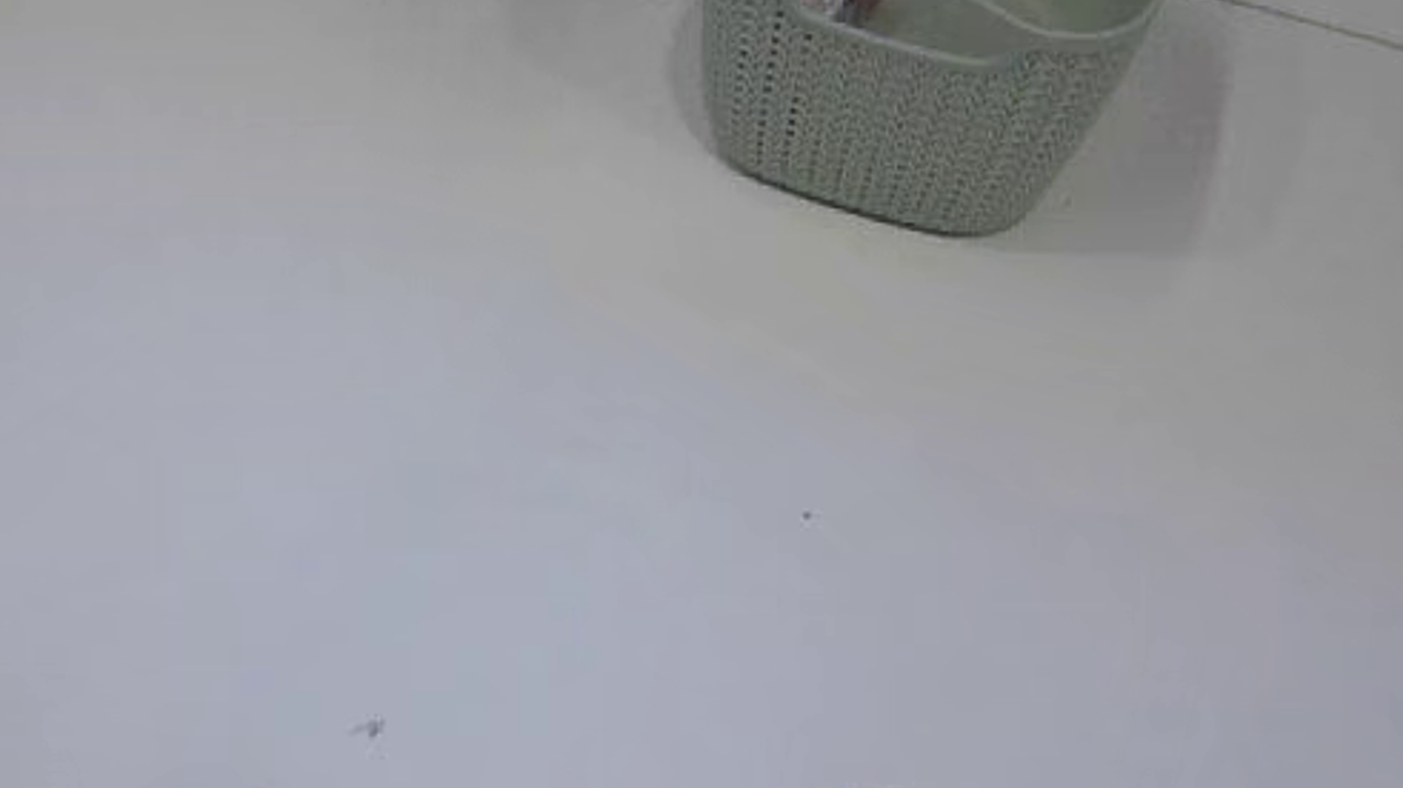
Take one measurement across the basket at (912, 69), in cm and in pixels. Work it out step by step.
Physical size ~ 13.7 cm
Opposite edges: (707, 74), (1121, 74)
Size in pixels = 1121 - 707 = 414 px
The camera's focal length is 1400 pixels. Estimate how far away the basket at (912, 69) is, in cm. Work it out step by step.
Distance from the camera = focal length * physical size / size in pixels = 1400 * 13.7 / 414 = 46.3 cm
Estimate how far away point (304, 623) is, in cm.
39.0
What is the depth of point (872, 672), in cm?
39.3
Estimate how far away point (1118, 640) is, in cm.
40.5
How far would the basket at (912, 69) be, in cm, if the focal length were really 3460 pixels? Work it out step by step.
Distance from the camera = focal length * physical size / size in pixels = 3460 * 13.7 / 414 = 114.5 cm
